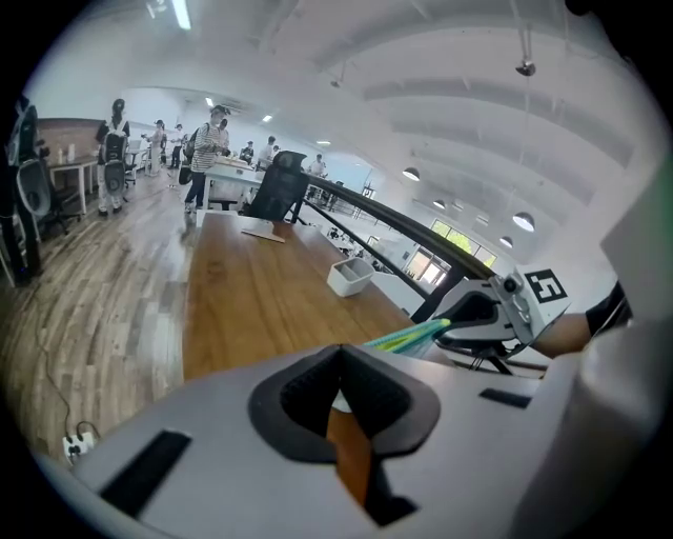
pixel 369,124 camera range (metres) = 3.38
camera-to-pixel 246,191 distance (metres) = 3.27
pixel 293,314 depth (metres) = 0.35
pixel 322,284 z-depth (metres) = 0.49
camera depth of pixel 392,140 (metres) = 3.83
